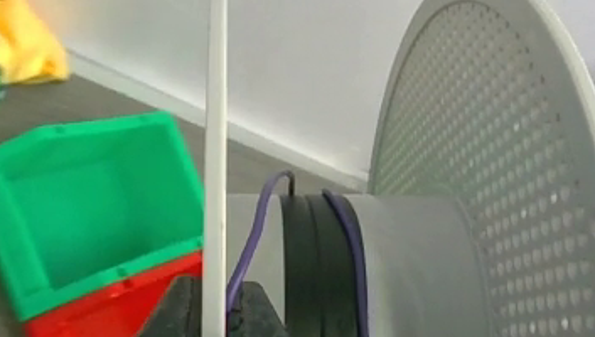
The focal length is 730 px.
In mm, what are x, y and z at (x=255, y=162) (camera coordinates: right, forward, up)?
(-50, 839, 6)

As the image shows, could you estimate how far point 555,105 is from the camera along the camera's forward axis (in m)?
0.144

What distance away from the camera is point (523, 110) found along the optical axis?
158 mm

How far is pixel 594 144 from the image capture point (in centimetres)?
13.0

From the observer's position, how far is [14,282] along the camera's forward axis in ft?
1.591

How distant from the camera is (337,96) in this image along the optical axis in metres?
0.841

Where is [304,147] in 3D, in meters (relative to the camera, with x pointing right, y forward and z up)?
(0.006, 0.926, 0.025)

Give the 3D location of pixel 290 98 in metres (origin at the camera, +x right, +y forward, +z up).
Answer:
(-0.010, 0.828, 0.077)

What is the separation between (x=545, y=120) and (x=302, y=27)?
1.932 ft

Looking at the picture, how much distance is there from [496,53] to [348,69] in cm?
63.0

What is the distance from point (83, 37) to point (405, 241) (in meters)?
0.557

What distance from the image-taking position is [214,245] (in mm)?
117

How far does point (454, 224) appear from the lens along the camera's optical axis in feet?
0.624

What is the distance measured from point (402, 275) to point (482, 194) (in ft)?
0.090

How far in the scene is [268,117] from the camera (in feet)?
2.802

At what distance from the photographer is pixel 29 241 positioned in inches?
19.43

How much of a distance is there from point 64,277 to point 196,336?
1.592ft
